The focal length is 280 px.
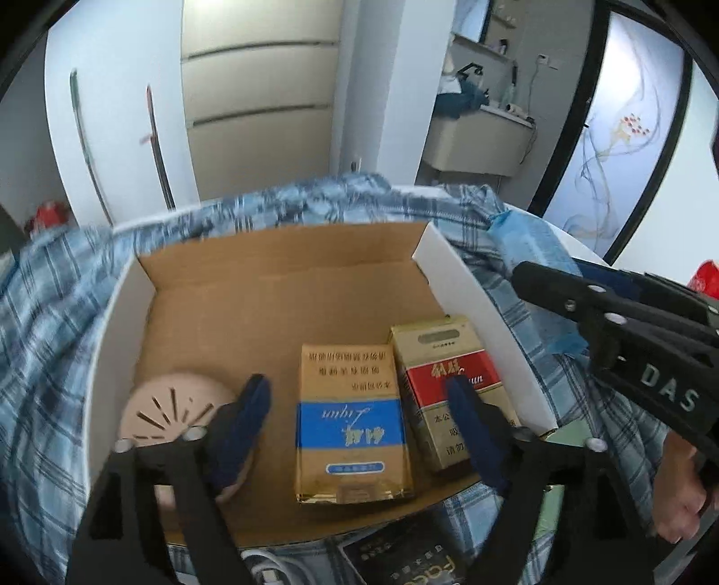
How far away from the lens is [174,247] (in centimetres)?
16.3

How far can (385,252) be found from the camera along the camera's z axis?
0.739 feet

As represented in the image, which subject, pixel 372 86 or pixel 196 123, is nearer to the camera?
pixel 196 123

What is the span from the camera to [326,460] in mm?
112

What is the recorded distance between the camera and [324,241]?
0.663 feet

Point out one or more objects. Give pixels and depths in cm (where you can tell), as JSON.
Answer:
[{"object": "cardboard box", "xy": [287, 266], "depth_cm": 20.6}, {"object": "dark booklet", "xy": [404, 558]}, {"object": "white cable", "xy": [265, 572]}, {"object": "round beige vented disc", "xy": [170, 405], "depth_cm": 11.6}]

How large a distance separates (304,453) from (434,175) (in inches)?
78.03

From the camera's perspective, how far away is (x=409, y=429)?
14.1 centimetres

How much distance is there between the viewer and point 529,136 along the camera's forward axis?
1205 millimetres

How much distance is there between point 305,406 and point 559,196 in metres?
2.02

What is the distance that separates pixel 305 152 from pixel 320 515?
3.428ft

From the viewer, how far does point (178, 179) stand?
111.9 centimetres

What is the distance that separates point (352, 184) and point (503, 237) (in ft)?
0.81

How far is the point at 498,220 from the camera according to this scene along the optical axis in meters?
0.13

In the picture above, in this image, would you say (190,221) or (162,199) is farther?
(162,199)

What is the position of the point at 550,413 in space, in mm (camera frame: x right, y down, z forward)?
(103, 59, 114)

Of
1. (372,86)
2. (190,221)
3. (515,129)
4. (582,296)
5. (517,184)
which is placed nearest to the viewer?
(582,296)

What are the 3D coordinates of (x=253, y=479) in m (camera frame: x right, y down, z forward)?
(-0.055, 0.090, 0.114)
